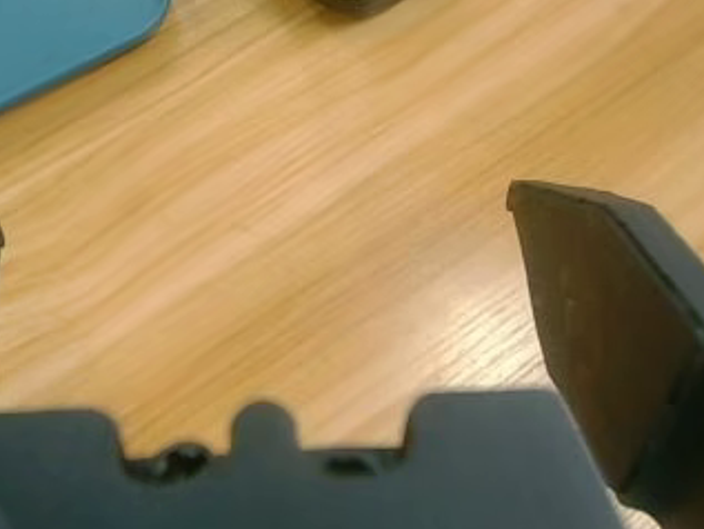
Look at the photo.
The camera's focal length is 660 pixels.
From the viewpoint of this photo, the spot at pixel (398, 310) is 31.9 centimetres away.
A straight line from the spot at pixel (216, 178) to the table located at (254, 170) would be 1.9 centimetres long.
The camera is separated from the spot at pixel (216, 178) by 32.1 centimetres.
